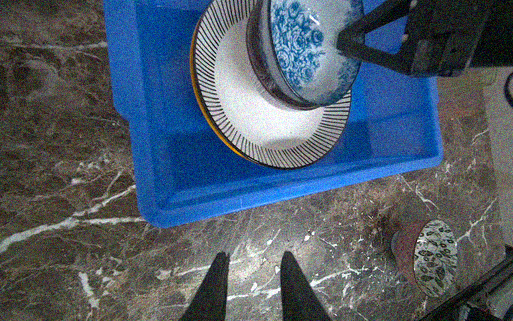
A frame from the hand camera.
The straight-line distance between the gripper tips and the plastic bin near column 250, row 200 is 0.06 m.
